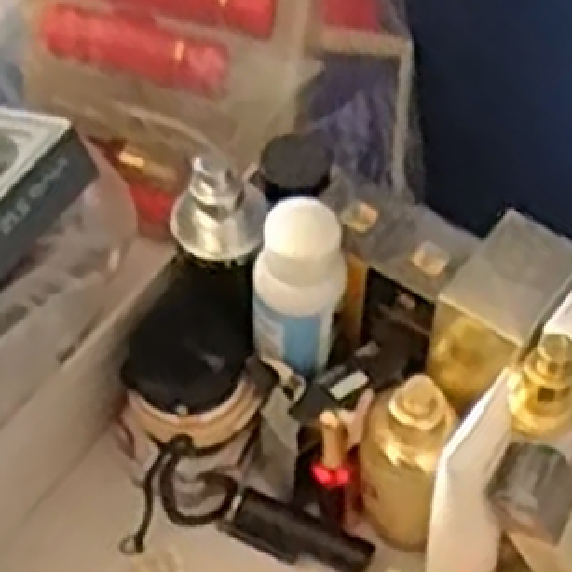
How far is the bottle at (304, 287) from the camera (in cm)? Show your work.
Endpoints: (316, 198), (275, 366)
True size ≈ 8.4 cm
Size in the image = √((316 − 275)² + (366 − 198)²) = 173 px
Focal length ≈ 1340 px
Depth = focal length × true size ÷ size in the image = 1340 × 8.4 ÷ 173 = 65.1 cm
